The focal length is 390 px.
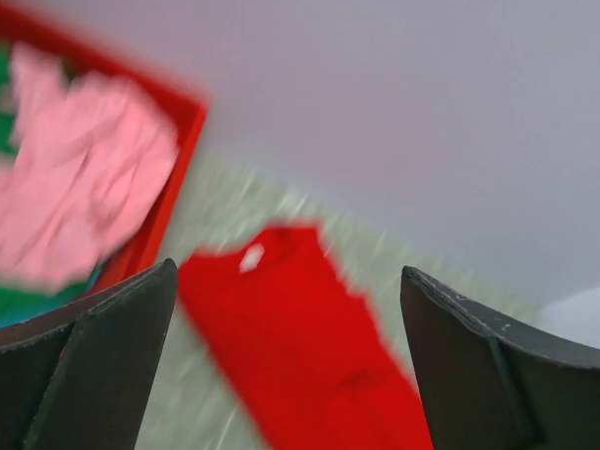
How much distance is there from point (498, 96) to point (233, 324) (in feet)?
1.525

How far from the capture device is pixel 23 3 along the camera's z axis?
0.477m

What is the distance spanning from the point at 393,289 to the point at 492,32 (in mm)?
434

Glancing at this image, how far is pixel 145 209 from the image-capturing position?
474 millimetres

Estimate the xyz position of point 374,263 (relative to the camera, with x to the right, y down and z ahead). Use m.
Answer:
(0.137, 0.071, 0.714)

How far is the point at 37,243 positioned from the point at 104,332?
36.2cm

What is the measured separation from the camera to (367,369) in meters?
0.566

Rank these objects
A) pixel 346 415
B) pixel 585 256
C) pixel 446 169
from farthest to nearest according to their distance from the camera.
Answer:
pixel 585 256
pixel 446 169
pixel 346 415

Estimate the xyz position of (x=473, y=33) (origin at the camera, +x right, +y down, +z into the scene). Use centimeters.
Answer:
(20.7, -22.8, 45.5)

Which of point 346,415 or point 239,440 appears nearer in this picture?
point 239,440

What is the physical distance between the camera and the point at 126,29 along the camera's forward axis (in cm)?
48.9

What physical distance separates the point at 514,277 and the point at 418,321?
85.3 centimetres

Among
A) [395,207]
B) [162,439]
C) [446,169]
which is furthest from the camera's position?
[395,207]

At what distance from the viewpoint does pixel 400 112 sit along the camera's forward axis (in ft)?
1.795

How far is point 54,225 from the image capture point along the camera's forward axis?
39.7 centimetres

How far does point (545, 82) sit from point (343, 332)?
0.436 m

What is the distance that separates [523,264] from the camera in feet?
2.657

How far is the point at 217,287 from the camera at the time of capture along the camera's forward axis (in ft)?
1.683

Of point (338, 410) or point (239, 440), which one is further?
point (338, 410)

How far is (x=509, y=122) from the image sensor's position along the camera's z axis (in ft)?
1.787

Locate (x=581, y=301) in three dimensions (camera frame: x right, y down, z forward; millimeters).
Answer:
(646, 175, 871)

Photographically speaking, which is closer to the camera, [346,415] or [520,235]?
[346,415]

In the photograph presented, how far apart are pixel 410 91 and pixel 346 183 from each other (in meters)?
0.194
